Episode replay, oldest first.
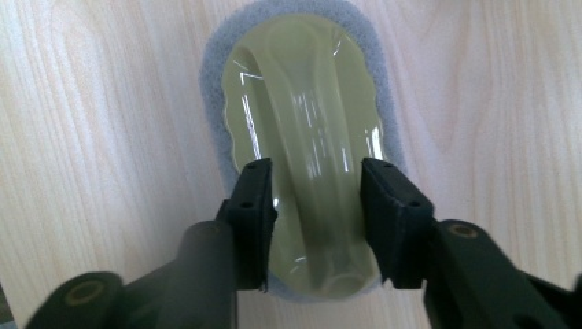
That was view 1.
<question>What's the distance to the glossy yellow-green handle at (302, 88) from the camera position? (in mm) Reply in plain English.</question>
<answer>It's 94 millimetres away.</answer>
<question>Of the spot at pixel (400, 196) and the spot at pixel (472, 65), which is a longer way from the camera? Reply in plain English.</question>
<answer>The spot at pixel (472, 65) is the more distant one.</answer>
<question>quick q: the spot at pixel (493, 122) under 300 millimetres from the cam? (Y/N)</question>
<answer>Y</answer>
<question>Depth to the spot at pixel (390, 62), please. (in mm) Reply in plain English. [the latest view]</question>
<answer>About 146 millimetres.</answer>
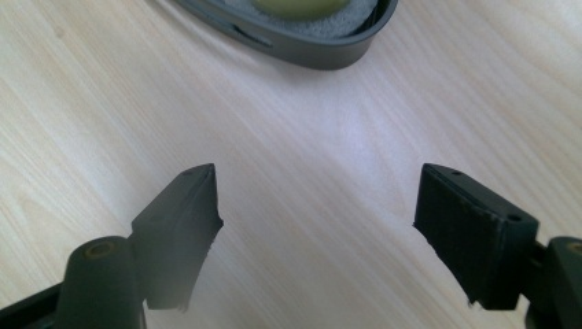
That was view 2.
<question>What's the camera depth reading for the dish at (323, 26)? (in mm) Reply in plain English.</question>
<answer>It's roughly 140 millimetres from the lens.</answer>
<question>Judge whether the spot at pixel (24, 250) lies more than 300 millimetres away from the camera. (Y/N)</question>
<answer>N</answer>
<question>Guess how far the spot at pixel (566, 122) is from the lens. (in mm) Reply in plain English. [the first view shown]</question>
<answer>153 millimetres.</answer>
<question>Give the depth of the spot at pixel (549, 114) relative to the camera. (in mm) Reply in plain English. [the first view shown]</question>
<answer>The depth is 152 millimetres.</answer>
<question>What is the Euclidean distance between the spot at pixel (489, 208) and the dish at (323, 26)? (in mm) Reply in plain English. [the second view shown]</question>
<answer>Around 108 millimetres.</answer>
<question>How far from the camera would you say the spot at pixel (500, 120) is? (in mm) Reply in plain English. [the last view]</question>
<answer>Roughly 171 millimetres.</answer>
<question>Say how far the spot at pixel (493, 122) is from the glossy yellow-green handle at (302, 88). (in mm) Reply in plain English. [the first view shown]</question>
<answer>My estimate is 116 millimetres.</answer>
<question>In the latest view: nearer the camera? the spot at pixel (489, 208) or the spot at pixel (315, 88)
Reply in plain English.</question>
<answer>The nearer one is the spot at pixel (489, 208).</answer>
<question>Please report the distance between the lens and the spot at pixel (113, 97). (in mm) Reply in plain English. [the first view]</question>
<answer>144 millimetres or so.</answer>
